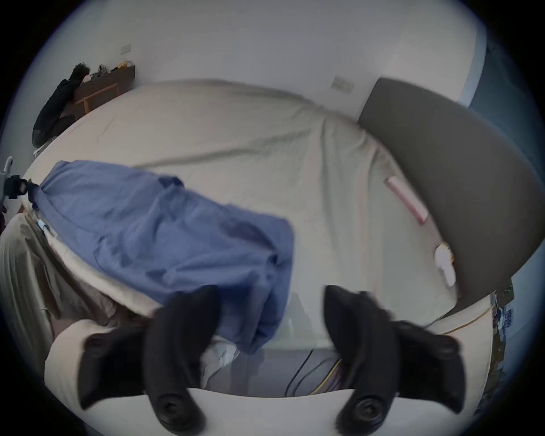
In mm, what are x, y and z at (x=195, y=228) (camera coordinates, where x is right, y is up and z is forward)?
(-114, -16, 221)

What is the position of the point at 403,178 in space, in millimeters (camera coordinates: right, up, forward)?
(630, 188, 593)

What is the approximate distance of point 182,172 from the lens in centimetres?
25.2

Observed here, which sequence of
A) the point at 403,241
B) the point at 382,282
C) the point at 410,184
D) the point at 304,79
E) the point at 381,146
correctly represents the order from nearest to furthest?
the point at 382,282 → the point at 403,241 → the point at 410,184 → the point at 381,146 → the point at 304,79

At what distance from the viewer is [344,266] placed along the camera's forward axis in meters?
0.230

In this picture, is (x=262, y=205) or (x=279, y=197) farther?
(x=279, y=197)

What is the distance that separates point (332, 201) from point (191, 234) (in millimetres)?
269

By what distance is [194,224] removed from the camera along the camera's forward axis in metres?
0.225

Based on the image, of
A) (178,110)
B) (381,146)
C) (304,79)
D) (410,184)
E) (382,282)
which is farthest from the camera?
(304,79)

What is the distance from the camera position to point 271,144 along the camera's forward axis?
38.8 centimetres

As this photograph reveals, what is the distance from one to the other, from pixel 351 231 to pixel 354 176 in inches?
8.77

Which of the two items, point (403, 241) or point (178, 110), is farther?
point (178, 110)

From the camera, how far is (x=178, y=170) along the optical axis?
252 mm

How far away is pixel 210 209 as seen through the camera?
0.241 m

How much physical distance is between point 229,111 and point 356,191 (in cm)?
49.5

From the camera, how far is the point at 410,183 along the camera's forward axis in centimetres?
57.1

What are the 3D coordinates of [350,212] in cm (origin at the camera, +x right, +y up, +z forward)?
(16.2, 1.1, 31.2)

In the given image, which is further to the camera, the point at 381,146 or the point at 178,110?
the point at 381,146

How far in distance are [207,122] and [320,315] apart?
0.521m

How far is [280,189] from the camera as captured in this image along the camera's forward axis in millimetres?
293

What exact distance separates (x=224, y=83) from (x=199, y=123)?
0.841m

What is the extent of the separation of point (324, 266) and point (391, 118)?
1.077 meters

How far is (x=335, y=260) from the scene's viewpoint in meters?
0.233
